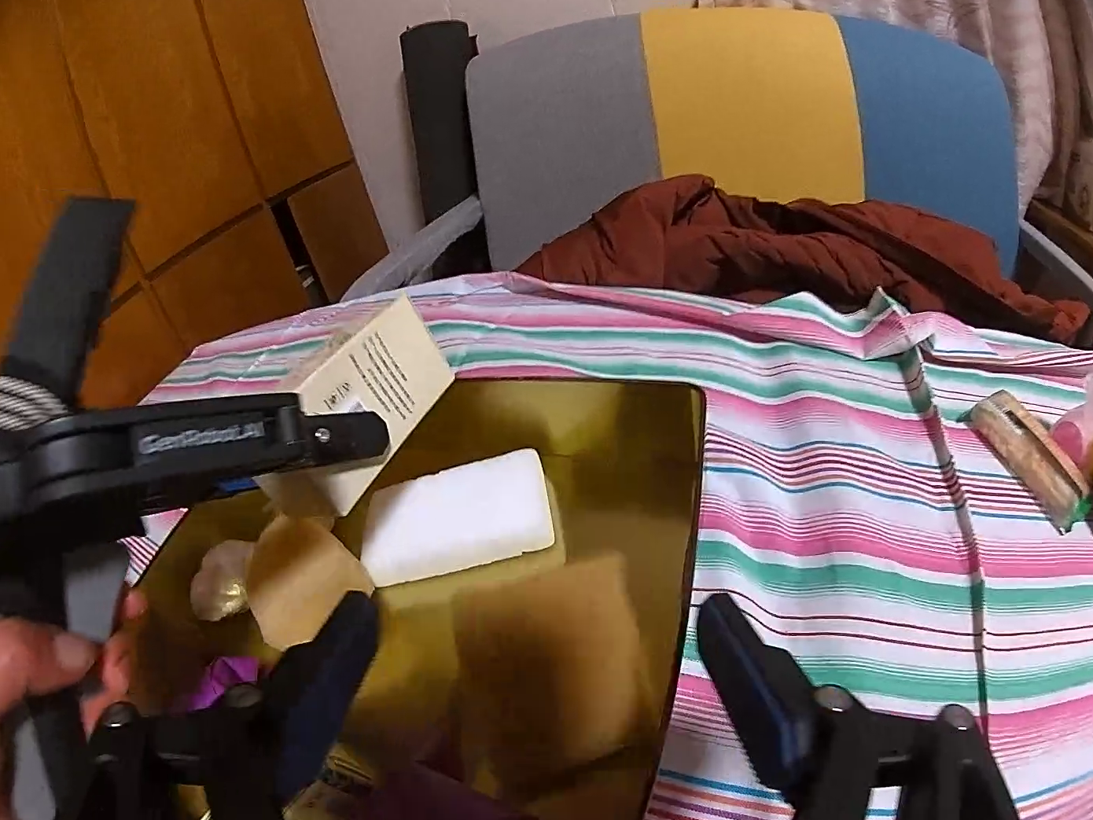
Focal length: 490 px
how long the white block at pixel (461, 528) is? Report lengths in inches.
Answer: 3.7 inches.
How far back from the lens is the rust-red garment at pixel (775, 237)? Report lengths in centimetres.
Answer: 39.7 centimetres.
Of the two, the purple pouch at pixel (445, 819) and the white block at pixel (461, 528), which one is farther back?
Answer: The white block.
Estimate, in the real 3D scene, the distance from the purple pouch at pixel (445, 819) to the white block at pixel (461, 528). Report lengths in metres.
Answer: 0.130 metres.
